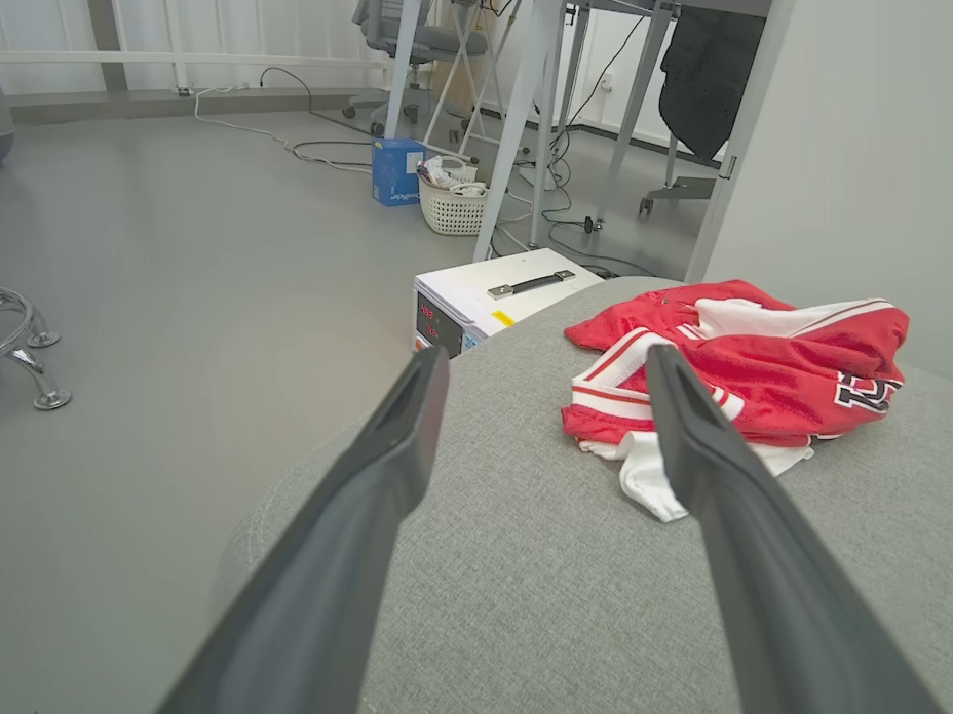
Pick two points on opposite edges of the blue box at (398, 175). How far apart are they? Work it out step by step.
Physical size ≈ 20.2 cm
Edge pixels: (398, 139), (398, 204)
Size in the image = 204 − 139 = 65 px
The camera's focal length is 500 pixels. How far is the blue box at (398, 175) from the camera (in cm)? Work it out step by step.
Distance = focal length × physical size / size in the image = 500 × 20.2 / 65 = 155.4 cm
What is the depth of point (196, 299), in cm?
107.9
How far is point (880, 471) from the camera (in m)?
0.31
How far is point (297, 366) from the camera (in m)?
0.92
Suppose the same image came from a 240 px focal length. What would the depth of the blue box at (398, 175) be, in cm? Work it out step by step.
Distance = focal length × physical size / size in the image = 240 × 20.2 / 65 = 74.6 cm
